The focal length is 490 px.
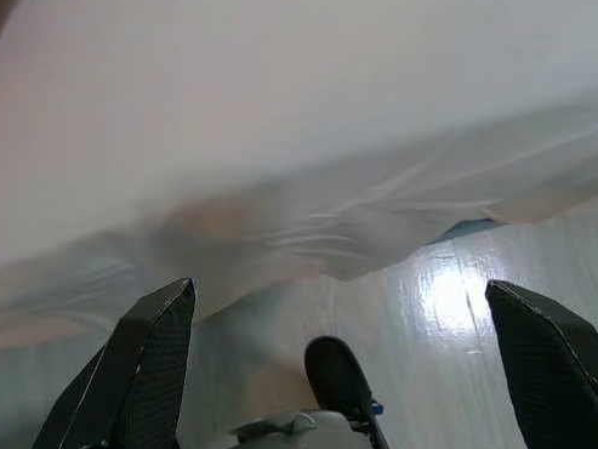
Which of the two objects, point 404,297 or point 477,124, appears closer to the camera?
point 477,124

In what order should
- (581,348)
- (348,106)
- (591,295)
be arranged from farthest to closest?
1. (591,295)
2. (348,106)
3. (581,348)

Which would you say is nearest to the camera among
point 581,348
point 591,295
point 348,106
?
point 581,348

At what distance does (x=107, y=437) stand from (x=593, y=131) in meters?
0.253

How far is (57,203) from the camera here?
0.238 meters

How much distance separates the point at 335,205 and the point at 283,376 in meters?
0.476

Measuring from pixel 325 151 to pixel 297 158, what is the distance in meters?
0.013

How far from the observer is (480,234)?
684 millimetres

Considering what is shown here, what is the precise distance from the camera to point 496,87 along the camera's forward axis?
0.216m

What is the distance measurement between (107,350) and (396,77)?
17.8cm

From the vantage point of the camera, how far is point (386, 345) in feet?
2.232

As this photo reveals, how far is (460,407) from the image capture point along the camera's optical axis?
661 mm

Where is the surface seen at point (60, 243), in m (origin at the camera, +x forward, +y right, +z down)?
(0.252, -0.123, 0.010)

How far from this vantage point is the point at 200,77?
0.229 m

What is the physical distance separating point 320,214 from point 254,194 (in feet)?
0.129

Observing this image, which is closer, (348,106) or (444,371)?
(348,106)

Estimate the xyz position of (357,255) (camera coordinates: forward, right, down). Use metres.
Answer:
(0.319, 0.038, 0.020)

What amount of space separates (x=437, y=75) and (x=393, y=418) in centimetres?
56.3

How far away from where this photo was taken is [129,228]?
24.8cm

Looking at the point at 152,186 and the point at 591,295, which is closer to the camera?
the point at 152,186

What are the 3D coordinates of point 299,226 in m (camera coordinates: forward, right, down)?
(0.267, 0.000, 0.001)

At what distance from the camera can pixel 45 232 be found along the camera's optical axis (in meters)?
0.246

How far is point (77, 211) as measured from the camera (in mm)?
239
